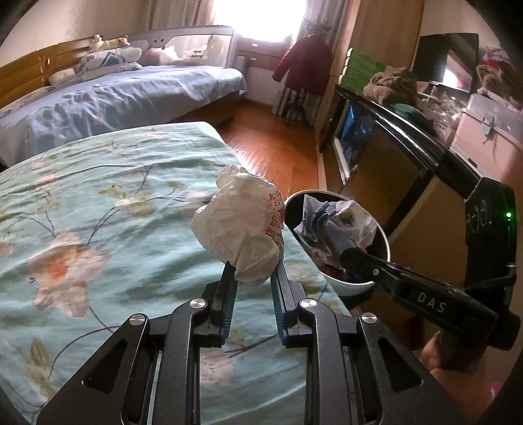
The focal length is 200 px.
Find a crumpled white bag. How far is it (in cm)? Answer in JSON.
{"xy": [240, 225], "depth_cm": 9.8}
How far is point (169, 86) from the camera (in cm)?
70.7
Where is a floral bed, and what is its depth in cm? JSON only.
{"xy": [97, 202], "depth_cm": 19.5}
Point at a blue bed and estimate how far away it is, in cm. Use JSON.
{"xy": [124, 94], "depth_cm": 50.0}
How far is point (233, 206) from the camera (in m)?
0.099
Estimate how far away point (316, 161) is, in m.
1.512
